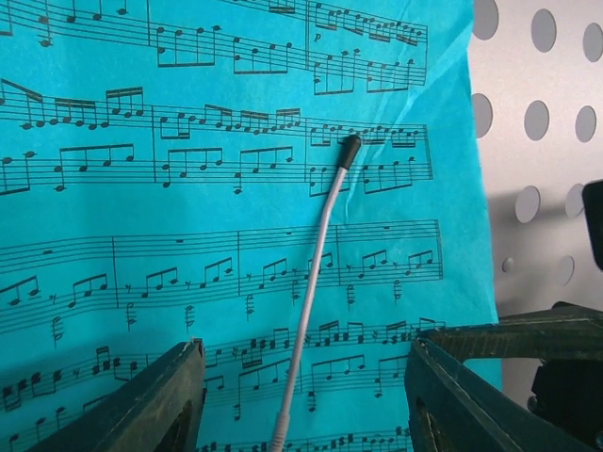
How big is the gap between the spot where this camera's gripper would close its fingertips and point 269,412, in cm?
5.9

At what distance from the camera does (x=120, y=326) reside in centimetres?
11.9

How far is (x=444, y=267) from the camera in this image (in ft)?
0.49

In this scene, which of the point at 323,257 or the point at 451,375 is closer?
the point at 451,375

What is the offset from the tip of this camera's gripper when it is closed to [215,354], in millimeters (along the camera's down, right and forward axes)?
(10, -31, 36)

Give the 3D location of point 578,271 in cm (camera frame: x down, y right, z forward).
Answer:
(2.6, 17.4, 22.9)

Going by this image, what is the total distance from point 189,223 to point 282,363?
0.06 metres

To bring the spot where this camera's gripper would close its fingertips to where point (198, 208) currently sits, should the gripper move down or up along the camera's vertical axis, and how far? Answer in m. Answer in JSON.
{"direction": "up", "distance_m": 0.041}

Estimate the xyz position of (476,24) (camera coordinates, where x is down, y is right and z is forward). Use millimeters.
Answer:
(-91, 78, 161)

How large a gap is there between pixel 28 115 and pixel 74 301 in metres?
0.06

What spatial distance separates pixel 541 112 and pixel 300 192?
141mm

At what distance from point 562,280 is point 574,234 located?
1.13 inches

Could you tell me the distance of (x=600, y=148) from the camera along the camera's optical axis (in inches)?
8.41

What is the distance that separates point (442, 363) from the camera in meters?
0.08

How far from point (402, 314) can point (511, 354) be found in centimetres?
4.0

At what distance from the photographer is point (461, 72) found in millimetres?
148

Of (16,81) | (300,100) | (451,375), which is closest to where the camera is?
(451,375)

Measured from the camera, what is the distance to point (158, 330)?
0.12m

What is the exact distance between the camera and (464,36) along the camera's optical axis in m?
0.15

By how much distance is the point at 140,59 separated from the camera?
111 millimetres

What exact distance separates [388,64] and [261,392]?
13.4 centimetres

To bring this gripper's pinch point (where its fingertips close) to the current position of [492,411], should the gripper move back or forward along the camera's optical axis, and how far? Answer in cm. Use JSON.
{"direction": "back", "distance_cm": 3.7}

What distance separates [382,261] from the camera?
14.7 centimetres

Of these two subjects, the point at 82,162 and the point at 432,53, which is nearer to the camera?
the point at 82,162

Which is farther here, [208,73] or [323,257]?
[323,257]

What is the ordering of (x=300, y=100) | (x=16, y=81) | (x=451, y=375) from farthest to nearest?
(x=300, y=100)
(x=16, y=81)
(x=451, y=375)

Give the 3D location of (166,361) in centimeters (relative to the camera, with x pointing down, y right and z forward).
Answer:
(2.8, -2.9, 7.9)
